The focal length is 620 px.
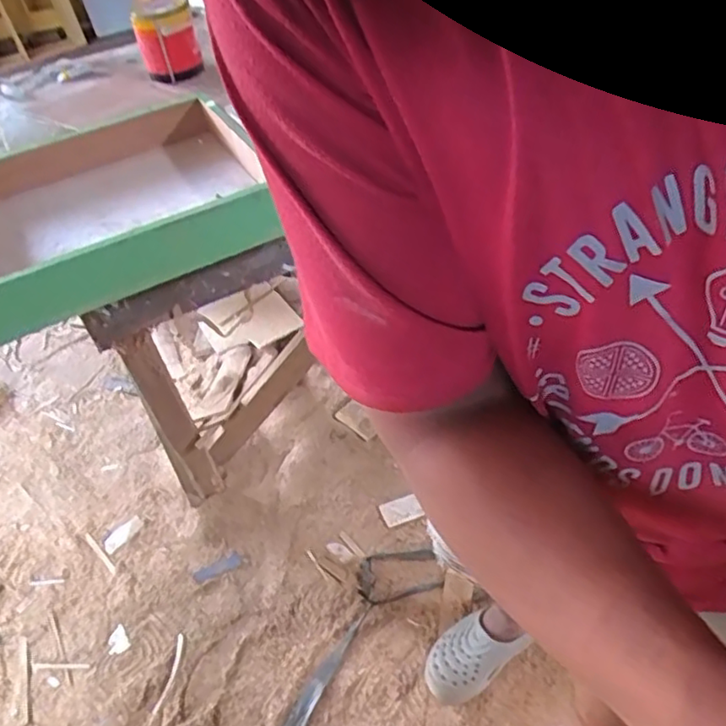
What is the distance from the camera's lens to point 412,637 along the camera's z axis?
4.315 ft

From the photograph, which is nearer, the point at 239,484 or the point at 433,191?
the point at 433,191

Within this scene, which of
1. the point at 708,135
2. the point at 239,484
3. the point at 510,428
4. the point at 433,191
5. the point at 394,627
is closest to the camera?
the point at 708,135

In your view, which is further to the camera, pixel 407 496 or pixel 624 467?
pixel 407 496

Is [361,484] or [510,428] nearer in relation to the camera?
[510,428]

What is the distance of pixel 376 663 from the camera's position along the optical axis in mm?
1281

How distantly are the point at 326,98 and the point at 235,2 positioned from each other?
4.7cm

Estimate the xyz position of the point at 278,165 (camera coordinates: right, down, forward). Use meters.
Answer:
(-0.038, -0.087, 0.280)

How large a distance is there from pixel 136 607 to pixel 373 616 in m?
0.546

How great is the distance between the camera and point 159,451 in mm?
1712

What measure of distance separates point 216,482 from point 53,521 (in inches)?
18.30

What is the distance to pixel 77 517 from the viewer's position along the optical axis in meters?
1.599

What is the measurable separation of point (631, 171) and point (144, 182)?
1.183m

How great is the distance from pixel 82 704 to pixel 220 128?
1.216 m

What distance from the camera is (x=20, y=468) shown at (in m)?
1.766

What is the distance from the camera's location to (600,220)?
0.805 ft

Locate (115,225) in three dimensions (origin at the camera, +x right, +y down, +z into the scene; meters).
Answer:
(-0.459, -0.253, 1.167)

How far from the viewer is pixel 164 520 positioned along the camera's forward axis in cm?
153.6

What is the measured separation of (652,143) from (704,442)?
7.45 inches

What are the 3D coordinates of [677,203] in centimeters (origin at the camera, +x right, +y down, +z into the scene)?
(12.0, -6.1, 24.0)

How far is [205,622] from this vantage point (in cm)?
137.7

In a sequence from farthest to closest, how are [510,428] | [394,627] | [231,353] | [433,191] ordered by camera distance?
[231,353]
[394,627]
[510,428]
[433,191]

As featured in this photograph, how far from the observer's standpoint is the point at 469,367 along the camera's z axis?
33.0 cm
